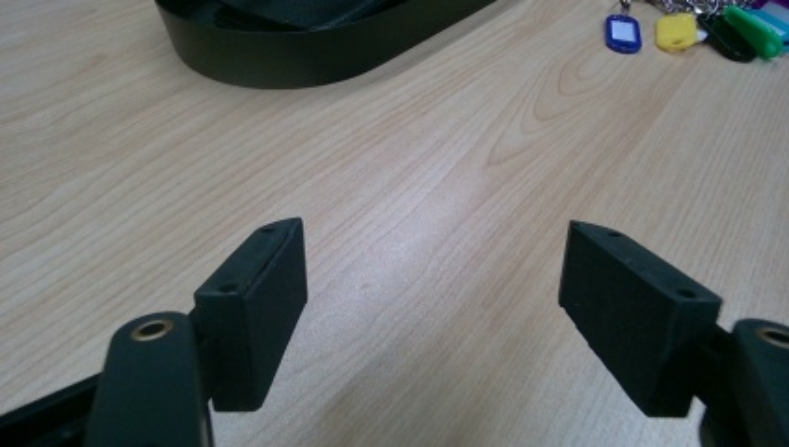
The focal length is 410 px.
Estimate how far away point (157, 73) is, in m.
0.23
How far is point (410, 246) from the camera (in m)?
0.15
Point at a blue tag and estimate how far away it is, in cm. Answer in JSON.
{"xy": [622, 30], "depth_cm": 26.6}
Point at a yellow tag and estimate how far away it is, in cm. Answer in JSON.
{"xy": [674, 28], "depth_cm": 26.4}
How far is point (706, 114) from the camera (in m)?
0.21
